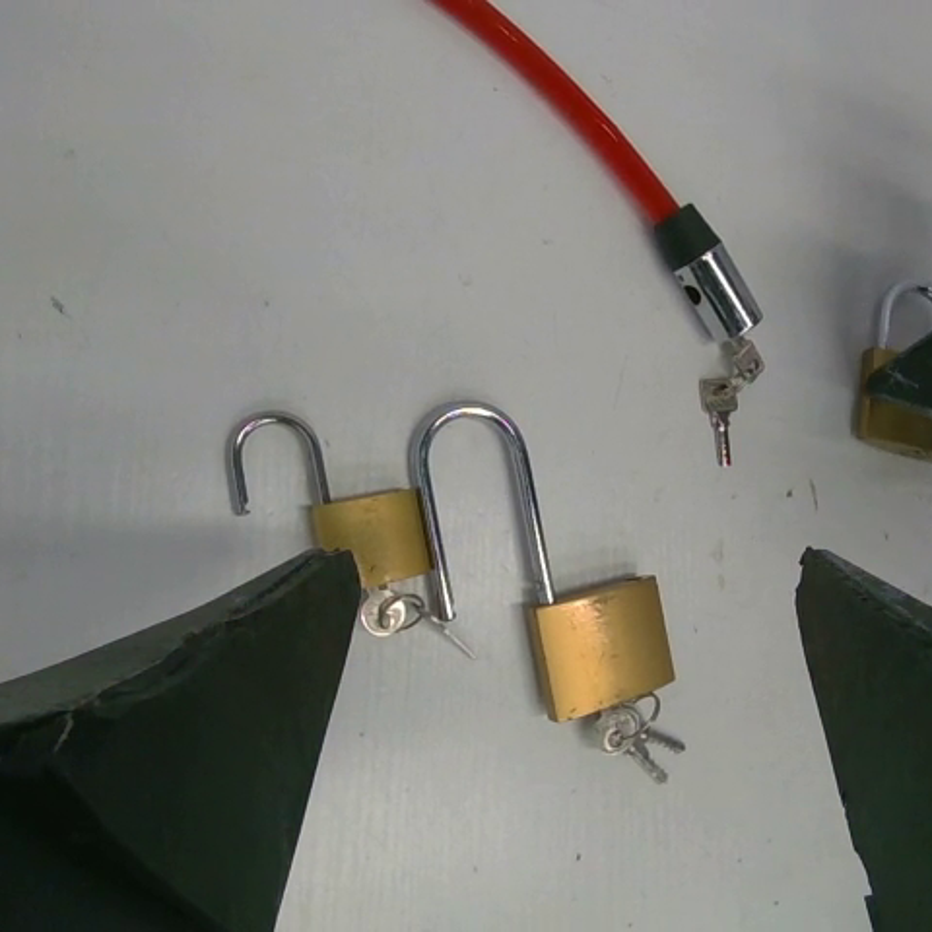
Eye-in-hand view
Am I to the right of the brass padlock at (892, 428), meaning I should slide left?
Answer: No.
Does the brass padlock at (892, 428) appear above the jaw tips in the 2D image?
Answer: Yes.
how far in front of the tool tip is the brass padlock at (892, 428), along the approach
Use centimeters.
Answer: Roughly 18.9 cm.
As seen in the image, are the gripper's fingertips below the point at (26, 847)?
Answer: No.
